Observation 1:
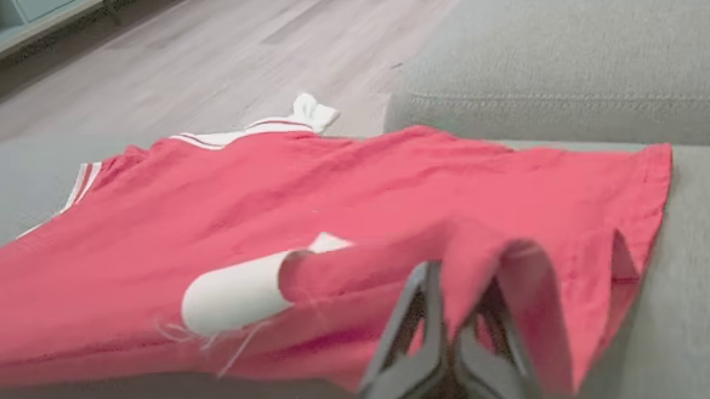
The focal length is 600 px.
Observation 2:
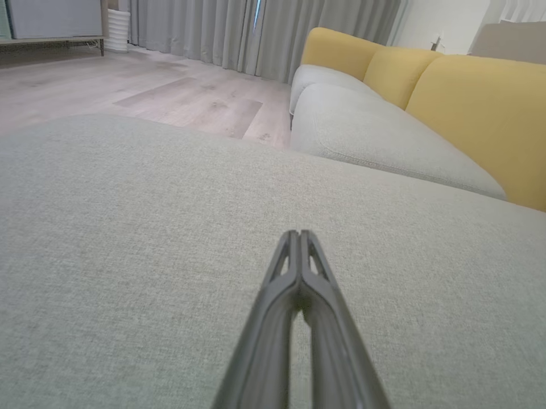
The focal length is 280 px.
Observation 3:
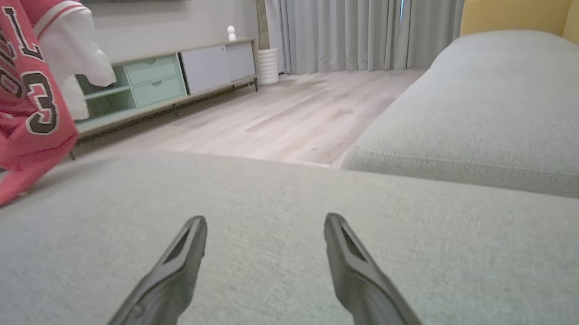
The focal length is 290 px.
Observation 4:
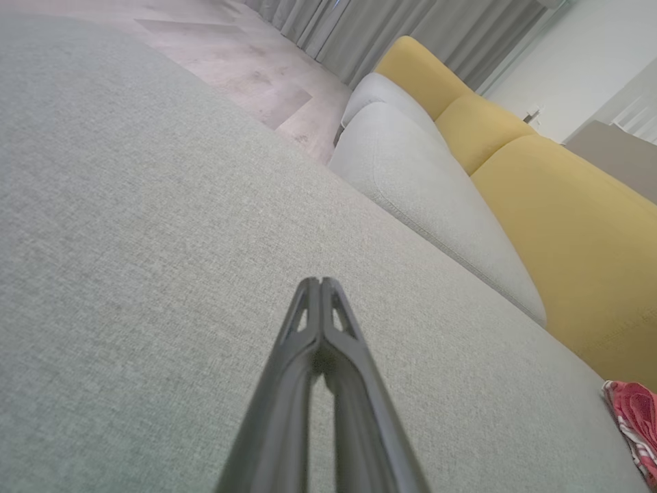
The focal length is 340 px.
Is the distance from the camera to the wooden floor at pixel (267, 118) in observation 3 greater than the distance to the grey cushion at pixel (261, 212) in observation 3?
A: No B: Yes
B
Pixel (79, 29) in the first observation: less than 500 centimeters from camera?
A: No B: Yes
B
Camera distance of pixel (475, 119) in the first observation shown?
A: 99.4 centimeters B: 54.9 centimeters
B
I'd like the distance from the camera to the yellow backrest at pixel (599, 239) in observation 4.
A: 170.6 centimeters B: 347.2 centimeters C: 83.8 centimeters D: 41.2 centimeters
C
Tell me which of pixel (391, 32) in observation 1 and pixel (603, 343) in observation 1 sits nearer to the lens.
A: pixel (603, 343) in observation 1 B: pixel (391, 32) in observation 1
A
